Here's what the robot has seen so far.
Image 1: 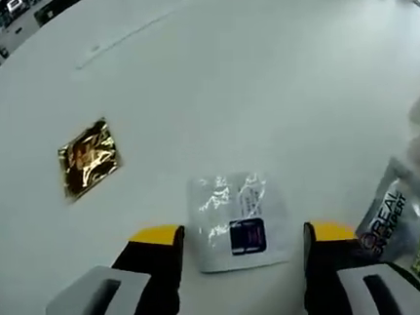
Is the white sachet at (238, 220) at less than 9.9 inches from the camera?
yes
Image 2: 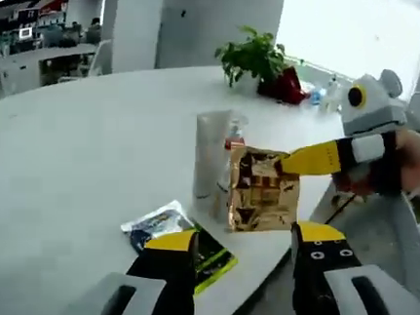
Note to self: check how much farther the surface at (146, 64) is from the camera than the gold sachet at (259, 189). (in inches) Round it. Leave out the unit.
107
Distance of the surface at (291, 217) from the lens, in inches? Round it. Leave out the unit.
6
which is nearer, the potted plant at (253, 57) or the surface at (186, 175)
surface at (186, 175)
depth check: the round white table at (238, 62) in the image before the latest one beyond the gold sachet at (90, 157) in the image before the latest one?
yes
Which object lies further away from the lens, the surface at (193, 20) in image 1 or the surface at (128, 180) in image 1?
surface at (193, 20) in image 1
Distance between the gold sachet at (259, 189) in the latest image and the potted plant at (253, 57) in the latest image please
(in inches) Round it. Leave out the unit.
36
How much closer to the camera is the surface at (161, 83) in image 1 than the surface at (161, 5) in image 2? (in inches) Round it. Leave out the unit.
86
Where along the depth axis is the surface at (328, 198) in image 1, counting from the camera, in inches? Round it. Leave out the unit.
5
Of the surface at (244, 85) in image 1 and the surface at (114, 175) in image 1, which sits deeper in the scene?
surface at (244, 85) in image 1
